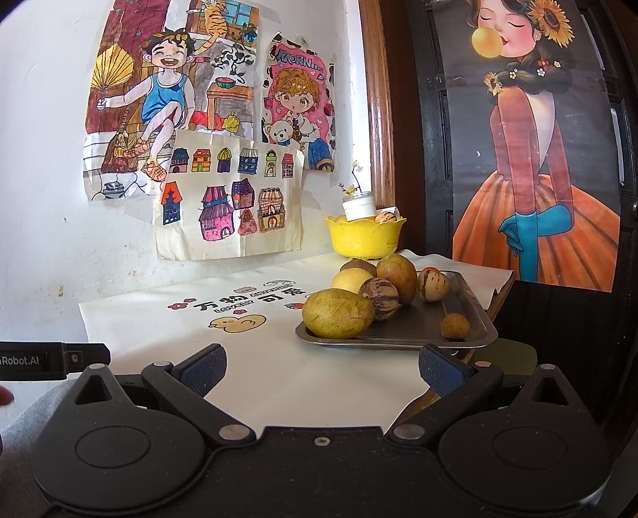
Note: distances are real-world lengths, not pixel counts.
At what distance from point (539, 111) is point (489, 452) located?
103.4 centimetres

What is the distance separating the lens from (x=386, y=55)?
2.349 feet

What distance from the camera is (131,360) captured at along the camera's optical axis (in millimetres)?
243

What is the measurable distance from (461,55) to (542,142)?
1.337 ft

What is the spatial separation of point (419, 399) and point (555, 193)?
872mm

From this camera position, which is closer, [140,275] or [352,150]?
[140,275]

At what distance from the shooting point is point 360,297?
0.969 feet

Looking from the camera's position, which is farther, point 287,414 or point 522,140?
point 522,140

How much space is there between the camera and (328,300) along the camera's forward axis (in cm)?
28.6

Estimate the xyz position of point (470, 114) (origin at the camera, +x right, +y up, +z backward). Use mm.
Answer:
(484, 528, -788)

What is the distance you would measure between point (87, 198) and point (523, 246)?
3.652 feet

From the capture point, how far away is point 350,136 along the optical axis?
842mm

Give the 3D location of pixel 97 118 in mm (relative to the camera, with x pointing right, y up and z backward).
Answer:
(-393, 272, -352)

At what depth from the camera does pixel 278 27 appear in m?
0.58

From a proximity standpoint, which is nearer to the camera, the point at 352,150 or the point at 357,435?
the point at 357,435

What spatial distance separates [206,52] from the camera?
18.54 inches

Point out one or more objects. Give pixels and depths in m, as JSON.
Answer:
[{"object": "white cloth", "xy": [255, 359], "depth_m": 0.268}, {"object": "tiny brown fruit", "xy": [455, 326], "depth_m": 0.270}, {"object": "metal tray", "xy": [473, 311], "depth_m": 0.318}, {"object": "big green fruit", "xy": [338, 314], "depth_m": 0.280}, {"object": "yellow bowl", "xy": [363, 239], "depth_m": 0.693}]

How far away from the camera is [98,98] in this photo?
341mm
